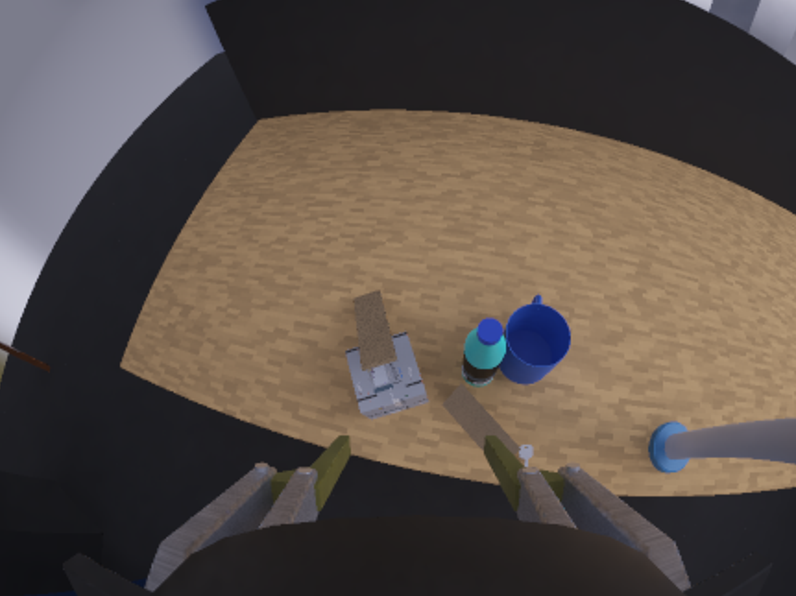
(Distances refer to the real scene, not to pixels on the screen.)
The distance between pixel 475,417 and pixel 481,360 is 12.2 cm.
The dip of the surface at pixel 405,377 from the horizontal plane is 0°.
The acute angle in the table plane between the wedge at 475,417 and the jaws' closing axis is 51°.
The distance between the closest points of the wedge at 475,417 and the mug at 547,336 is 6.9 cm.
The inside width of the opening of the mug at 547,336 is 9.4 cm.
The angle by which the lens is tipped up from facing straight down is 29°.
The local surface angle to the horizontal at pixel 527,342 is 1°.
